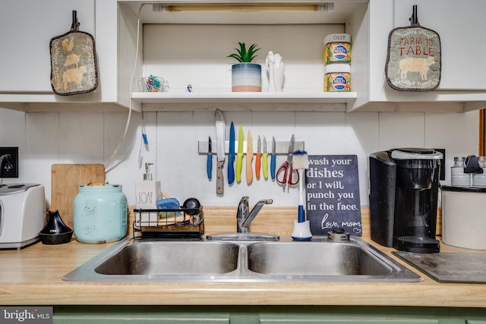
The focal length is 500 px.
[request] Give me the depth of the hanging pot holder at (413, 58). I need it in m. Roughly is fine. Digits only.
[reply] 1.5
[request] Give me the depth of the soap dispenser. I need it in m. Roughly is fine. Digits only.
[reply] 1.7
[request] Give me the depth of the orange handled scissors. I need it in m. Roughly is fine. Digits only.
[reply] 1.8
